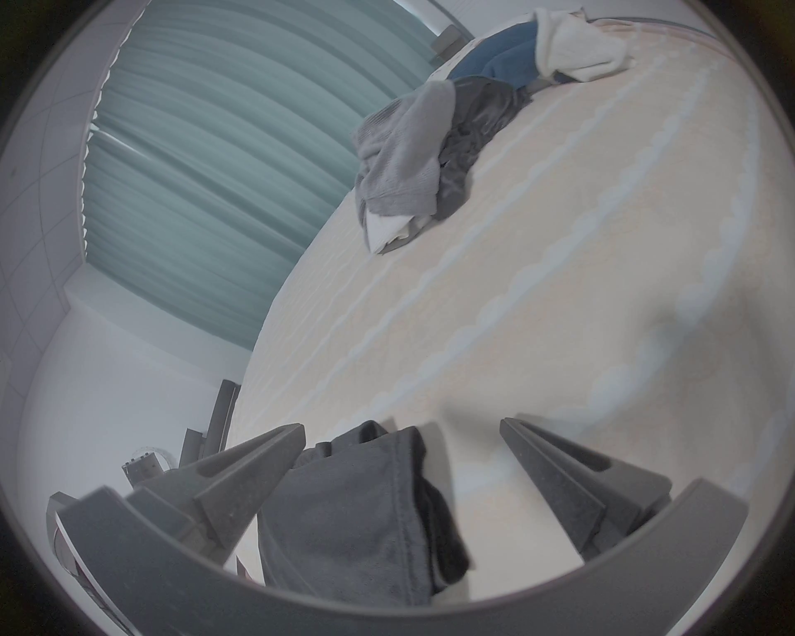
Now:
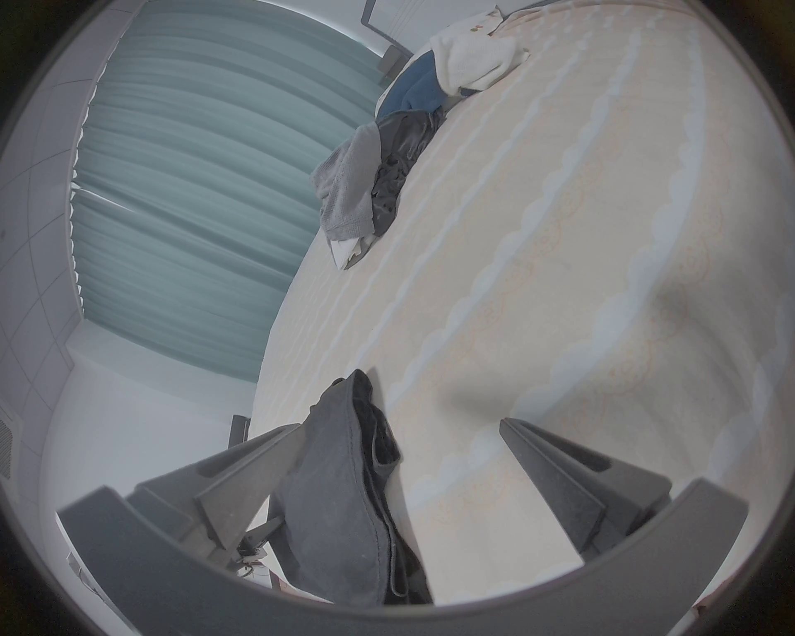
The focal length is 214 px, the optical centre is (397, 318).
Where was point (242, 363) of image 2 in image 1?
[239, 328]
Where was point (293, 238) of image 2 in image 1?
[312, 208]
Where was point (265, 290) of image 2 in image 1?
[273, 257]
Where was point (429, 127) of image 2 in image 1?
[511, 104]
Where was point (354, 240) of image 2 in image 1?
[405, 218]
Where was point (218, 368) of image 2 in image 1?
[214, 331]
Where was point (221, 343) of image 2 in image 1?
[221, 306]
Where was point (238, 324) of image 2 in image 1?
[241, 289]
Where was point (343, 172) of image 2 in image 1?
[407, 126]
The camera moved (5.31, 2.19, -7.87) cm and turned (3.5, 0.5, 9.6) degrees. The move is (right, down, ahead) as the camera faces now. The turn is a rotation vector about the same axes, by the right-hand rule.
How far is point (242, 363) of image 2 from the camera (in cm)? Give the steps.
Same point in image 1: (239, 328)
Lens distortion: too large to triangulate
Estimated depth ≈ 209.9 cm
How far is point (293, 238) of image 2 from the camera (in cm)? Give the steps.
Same point in image 1: (312, 208)
Lens distortion: too large to triangulate
Estimated depth ≈ 146.0 cm
